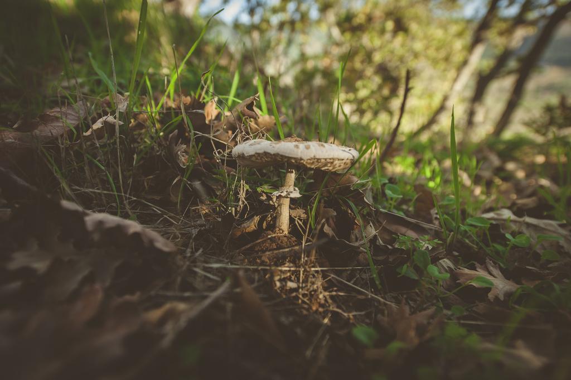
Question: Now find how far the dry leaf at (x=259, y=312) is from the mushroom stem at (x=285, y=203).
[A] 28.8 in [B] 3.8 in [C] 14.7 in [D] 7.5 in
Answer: B

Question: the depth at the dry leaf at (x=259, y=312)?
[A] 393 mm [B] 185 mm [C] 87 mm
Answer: B

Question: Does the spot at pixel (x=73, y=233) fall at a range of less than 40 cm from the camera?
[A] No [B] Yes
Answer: B

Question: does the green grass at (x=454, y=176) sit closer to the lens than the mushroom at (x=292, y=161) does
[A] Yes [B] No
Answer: B

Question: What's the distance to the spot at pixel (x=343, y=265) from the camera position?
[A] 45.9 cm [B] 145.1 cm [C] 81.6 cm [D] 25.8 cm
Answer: D

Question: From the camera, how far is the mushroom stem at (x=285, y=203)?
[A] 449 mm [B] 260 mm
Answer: B

